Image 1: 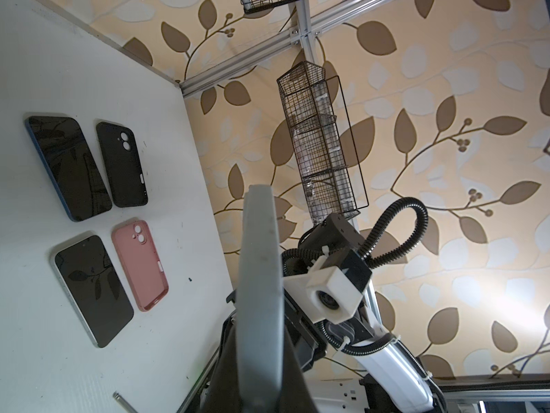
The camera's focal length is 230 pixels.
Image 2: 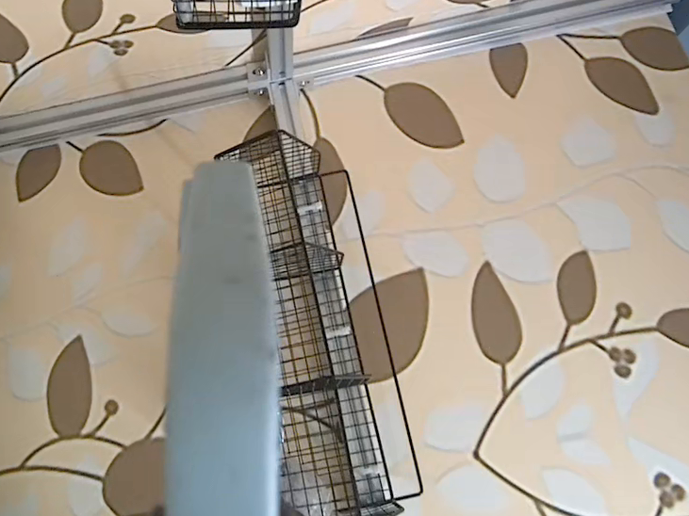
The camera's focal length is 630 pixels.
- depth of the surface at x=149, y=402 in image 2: 75cm
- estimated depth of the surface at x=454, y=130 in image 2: 85cm
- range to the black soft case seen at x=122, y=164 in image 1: 42cm
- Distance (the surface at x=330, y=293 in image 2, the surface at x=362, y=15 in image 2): 33cm
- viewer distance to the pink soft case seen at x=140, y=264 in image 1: 41cm
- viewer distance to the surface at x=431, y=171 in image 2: 83cm
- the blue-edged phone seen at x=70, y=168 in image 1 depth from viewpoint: 33cm
